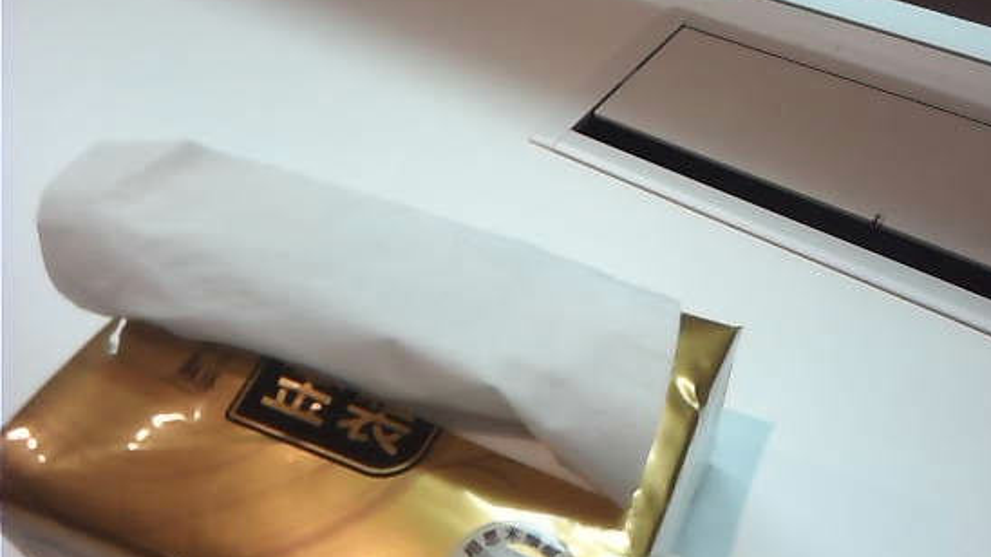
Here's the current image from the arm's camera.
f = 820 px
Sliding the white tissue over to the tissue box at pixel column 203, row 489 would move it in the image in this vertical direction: down.
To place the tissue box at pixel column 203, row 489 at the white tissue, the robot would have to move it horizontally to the right in the image.
